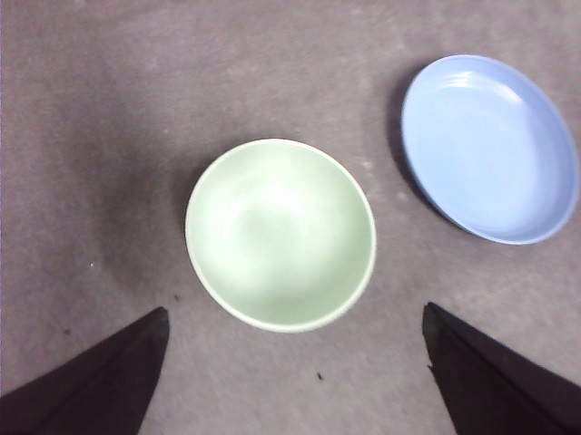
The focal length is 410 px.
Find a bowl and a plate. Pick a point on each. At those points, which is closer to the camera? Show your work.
Bowl: at (280, 233), depth ~ 33.1 cm
Plate: at (490, 149), depth ~ 42.7 cm
Depths: 33.1 < 42.7
Answer: bowl
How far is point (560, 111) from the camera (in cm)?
48.0
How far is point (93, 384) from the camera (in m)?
0.09
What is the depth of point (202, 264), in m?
0.28
